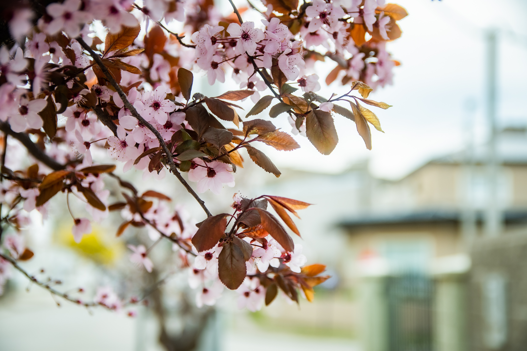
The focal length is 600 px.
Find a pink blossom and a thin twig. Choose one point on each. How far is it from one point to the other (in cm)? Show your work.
Pink blossom: pixel (211, 175), depth: about 33.1 cm
Thin twig: pixel (146, 123), depth: about 31.9 cm
Offset across the image: about 4.4 cm
Depth offset = 33.1 - 31.9 = 1.2 cm
Distance = sqrt(offset across the image^2 + depth offset^2) = sqrt(4.4^2 + 1.2^2) = 4.6 cm
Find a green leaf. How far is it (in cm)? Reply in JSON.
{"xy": [231, 266], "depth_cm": 31.5}
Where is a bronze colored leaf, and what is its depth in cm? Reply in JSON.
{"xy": [362, 126], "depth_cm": 32.9}
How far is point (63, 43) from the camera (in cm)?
33.5
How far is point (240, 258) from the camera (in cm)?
31.4
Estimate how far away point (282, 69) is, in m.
0.35
